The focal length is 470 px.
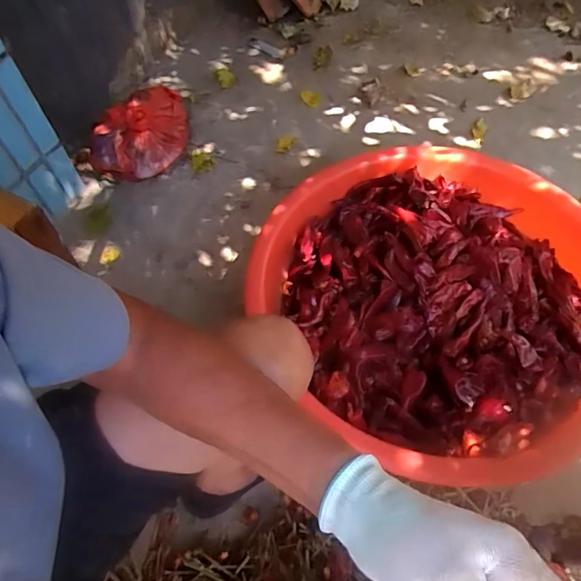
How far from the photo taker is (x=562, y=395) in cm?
64.2

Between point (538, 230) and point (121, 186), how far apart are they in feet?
3.000

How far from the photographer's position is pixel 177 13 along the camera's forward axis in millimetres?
1302

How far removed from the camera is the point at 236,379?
0.341m

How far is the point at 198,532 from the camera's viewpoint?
0.746 m

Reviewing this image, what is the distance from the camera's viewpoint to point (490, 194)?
85.7cm

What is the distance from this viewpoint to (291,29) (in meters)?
1.391

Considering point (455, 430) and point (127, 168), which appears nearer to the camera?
point (455, 430)

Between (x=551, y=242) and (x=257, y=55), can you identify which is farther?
(x=257, y=55)

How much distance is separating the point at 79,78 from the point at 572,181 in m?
1.193

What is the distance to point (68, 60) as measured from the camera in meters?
1.142

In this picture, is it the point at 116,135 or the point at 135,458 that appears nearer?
the point at 135,458

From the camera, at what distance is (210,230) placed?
1.075m

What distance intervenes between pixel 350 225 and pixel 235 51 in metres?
0.879

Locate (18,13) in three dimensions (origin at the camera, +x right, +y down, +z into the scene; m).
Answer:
(-0.596, -0.606, 1.029)

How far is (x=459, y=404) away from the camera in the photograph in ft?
2.143

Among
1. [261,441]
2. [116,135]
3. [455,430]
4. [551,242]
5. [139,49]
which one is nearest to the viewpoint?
[261,441]

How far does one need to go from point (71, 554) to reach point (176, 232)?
0.729 metres

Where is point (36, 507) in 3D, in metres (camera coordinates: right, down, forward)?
(-0.190, 0.162, 0.351)

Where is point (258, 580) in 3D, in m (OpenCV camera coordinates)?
(-0.044, 0.405, 0.656)

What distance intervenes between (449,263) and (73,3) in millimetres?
1070

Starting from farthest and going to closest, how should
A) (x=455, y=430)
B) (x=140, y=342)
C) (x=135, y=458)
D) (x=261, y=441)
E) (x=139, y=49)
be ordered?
(x=139, y=49) > (x=455, y=430) > (x=135, y=458) > (x=140, y=342) > (x=261, y=441)

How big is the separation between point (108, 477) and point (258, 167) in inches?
34.00
